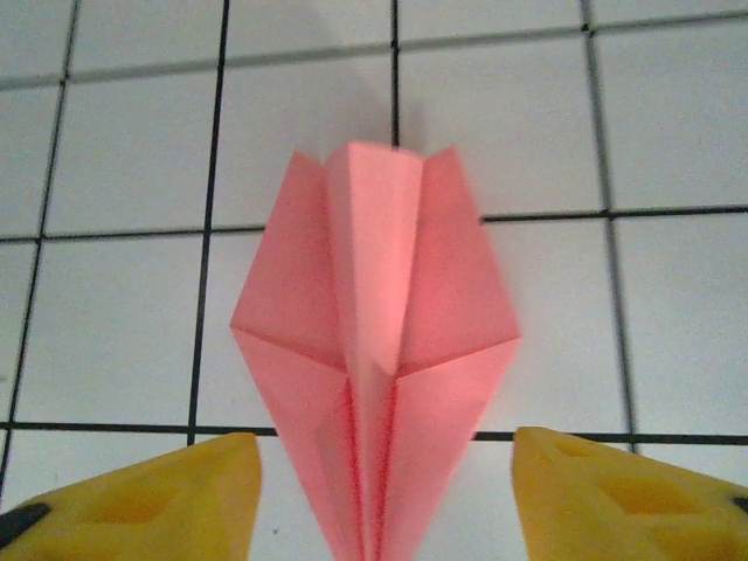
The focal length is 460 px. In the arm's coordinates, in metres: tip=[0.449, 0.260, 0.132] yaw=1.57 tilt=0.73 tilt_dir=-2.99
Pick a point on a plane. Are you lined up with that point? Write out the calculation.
Plane: pixel (374, 351)
Spot straight below the gripper: (416, 430)
Gap right in the picture ≈ -0.016 m
Gap up in the picture ≈ 0.032 m
Picture right, in the arm's axes = (cos(yaw), sin(yaw)) = (cos(1.57), sin(1.57)) = (0.001, 1.000)
Picture up, in the arm's axes = (-sin(yaw), cos(yaw)) = (-1.000, 0.001)
Move = gap right × picture right + gap up × picture up = -0.016 × (0.001, 1.000) + 0.032 × (-1.000, 0.001) = (-0.032, -0.016) m
New position = tip + move = (0.449, 0.260) + (-0.032, -0.016) = (0.417, 0.244) m
Length of the move = √((-0.032)² + (-0.016)²) = 0.036 m
Lined up (within 0.02 m)? 0.036 ≥ 0.02, so no
